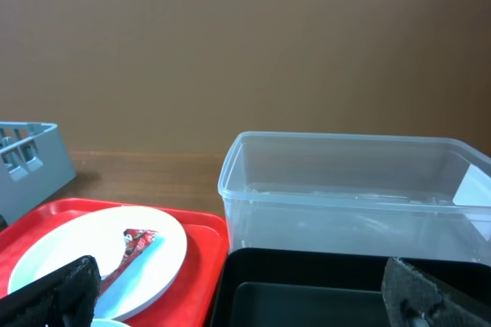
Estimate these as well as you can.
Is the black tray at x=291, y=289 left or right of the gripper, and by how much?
Looks like 5.2cm to the right.
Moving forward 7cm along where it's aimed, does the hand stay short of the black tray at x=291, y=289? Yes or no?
yes
